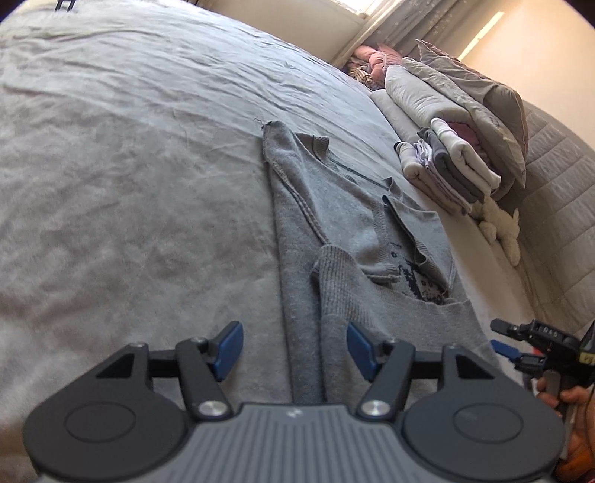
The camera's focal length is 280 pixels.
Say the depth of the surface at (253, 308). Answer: 7.0 inches.
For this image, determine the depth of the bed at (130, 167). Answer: 7.3 inches.
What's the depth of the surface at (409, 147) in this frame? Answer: 24.2 inches.
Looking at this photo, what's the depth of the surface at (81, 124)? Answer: 6.9 inches.
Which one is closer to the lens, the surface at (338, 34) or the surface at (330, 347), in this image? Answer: The surface at (330, 347).
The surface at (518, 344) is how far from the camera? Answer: 16.6 inches.
